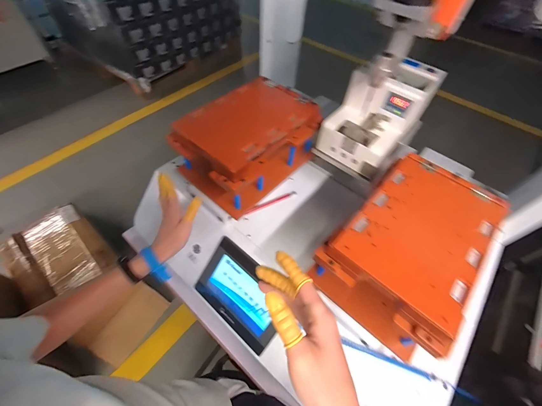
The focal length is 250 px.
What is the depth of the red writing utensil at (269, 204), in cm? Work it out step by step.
Edges: (245, 213), (295, 192)
Real span ≈ 12.6 cm
Apparent span = √((295 - 245)² + (213 - 192)²) = 54 px
Depth = focal length × real span / apparent span = 250 × 12.6 / 54 = 58.3 cm
